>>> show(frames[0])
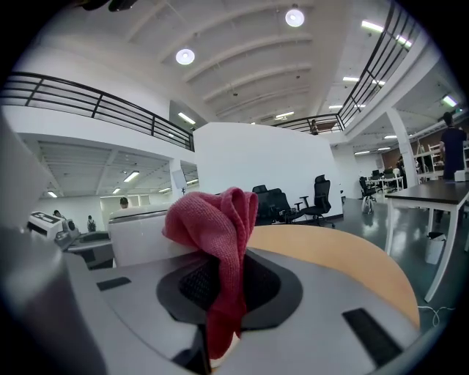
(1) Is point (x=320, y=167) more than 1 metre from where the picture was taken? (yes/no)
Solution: Yes.
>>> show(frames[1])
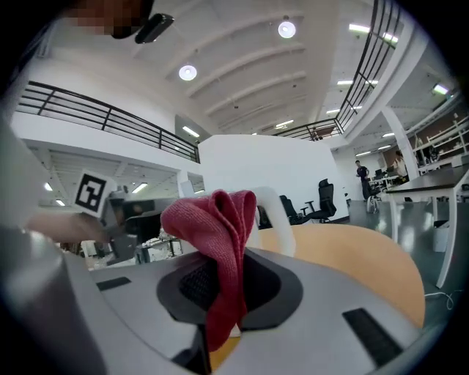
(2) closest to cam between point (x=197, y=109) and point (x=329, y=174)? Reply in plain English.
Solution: Point (x=329, y=174) is nearer.
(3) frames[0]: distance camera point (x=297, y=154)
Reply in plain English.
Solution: I'd say 2.53 metres.
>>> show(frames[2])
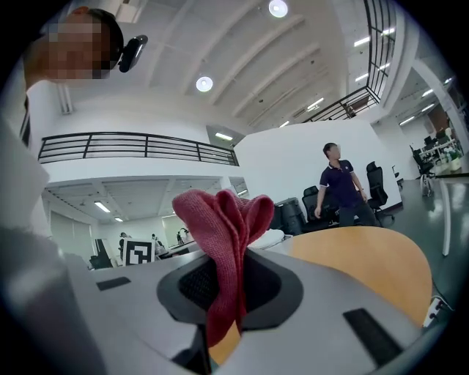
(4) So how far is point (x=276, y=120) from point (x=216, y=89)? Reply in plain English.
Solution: Close to 4.15 metres.
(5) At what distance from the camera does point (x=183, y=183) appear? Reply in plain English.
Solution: Estimated at 3.46 metres.
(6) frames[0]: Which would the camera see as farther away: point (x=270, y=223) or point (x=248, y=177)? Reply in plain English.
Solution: That's point (x=248, y=177).
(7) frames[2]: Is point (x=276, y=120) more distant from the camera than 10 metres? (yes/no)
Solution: No.
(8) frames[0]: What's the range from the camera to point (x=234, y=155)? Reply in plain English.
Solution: Approximately 3.08 metres.
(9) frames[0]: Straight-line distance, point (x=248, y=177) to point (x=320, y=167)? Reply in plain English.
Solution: Close to 1.93 metres.
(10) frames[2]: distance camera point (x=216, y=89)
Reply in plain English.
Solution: The camera is 3.90 metres from point (x=216, y=89).
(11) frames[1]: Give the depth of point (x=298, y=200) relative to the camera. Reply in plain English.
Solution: 2.57 metres or so.
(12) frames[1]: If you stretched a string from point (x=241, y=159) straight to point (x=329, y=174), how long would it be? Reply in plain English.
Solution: They're about 2.47 metres apart.
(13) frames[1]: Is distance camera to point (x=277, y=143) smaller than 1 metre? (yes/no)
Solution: No.
